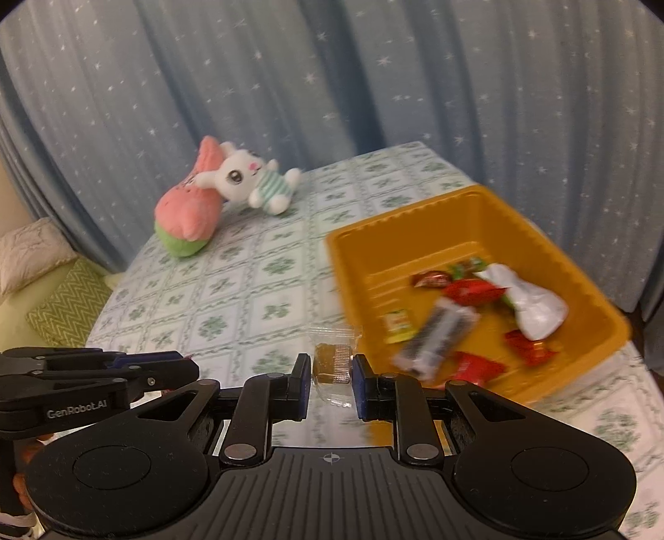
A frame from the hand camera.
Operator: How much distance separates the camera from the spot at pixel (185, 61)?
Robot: 25.3 inches
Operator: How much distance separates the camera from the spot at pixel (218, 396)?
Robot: 3.3 inches
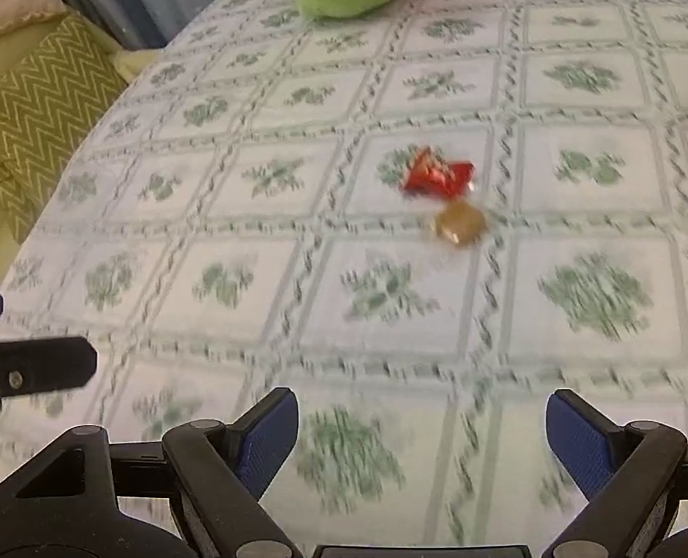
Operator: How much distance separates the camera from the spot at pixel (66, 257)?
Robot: 15.2 inches
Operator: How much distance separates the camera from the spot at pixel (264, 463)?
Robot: 4.2 inches
